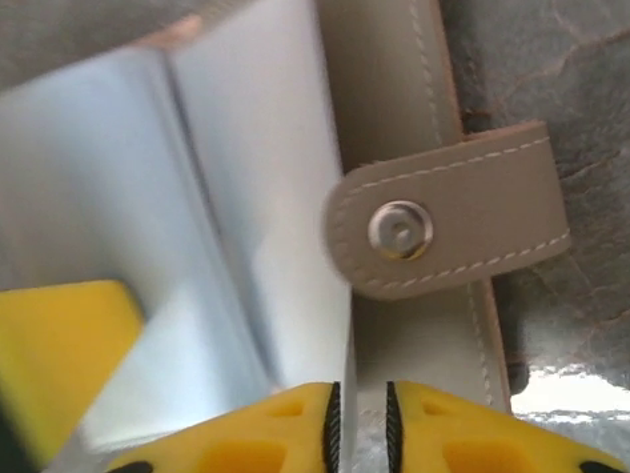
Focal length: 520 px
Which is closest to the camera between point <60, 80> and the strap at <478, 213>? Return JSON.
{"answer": "strap at <478, 213>"}
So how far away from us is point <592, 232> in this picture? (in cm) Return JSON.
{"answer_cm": 9.6}
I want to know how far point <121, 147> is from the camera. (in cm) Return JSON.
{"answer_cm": 12.2}
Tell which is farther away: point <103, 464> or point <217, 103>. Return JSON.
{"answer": "point <103, 464>"}
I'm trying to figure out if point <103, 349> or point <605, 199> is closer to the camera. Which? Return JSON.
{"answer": "point <605, 199>"}
